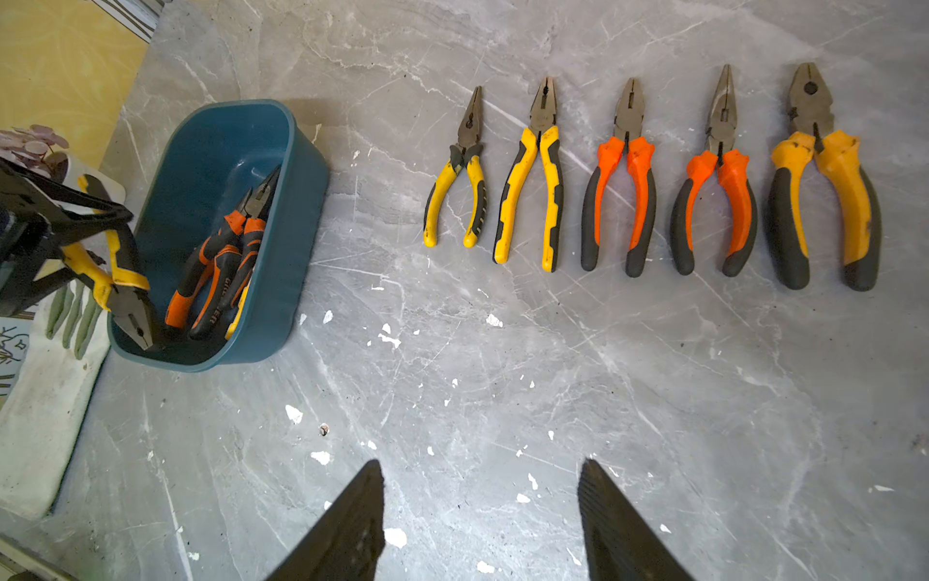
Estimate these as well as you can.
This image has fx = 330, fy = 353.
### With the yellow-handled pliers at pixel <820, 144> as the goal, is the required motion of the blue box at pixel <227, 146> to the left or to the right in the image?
Right.

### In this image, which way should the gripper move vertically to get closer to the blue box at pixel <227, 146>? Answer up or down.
Up.

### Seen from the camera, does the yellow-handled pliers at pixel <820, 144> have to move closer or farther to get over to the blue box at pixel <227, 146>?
Farther.

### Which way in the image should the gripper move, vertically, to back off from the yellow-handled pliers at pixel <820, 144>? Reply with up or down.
Down.

